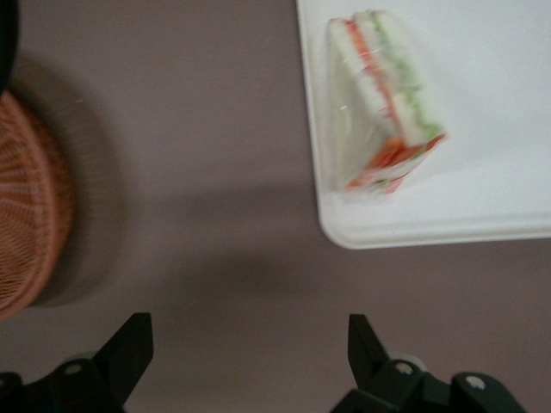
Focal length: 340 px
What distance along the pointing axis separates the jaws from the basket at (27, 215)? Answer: About 199 millimeters.
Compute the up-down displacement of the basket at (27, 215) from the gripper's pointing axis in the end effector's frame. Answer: Around 15 millimeters up, I think.
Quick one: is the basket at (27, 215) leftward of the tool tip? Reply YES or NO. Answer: YES
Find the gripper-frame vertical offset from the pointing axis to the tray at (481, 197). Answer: Offset is 42 millimeters up.
